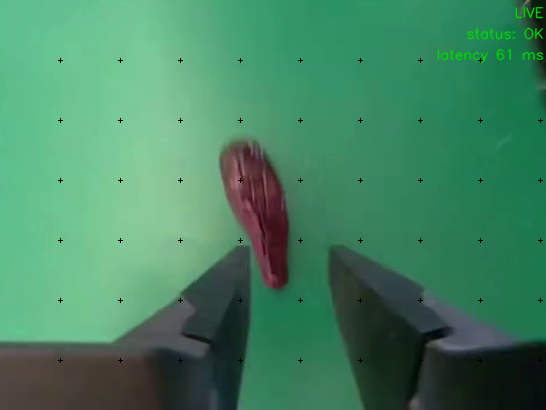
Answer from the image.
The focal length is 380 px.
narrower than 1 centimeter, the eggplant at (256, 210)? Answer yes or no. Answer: no
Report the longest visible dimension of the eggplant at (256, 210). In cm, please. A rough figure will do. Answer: About 6 centimeters.
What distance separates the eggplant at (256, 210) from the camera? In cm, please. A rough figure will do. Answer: The depth is 15 centimeters.
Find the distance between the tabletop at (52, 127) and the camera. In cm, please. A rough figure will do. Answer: That's 17 centimeters.
